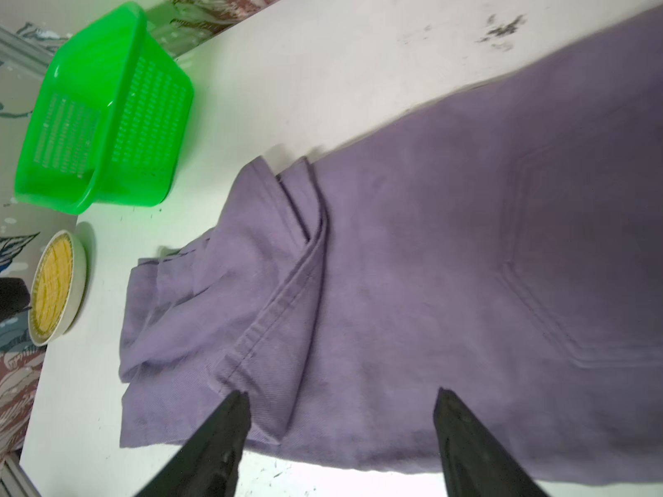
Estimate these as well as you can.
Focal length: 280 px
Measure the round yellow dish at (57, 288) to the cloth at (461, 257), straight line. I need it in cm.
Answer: 71.6 cm
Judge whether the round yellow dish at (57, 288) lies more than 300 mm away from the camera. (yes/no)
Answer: Yes
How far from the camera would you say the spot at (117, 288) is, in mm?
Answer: 455 mm
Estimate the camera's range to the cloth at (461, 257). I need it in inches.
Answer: 7.6 in
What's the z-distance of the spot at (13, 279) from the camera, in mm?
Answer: 161 mm
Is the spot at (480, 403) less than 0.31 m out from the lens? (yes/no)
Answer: Yes
